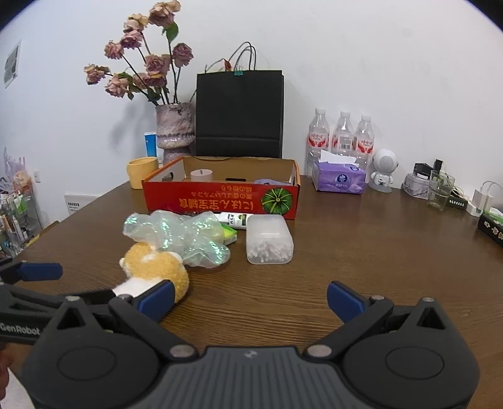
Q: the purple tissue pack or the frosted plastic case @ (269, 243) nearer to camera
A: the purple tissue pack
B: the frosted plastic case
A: B
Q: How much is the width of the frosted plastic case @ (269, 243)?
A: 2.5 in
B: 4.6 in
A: A
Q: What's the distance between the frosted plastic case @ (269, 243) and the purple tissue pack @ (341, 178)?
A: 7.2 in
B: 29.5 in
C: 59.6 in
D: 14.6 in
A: D
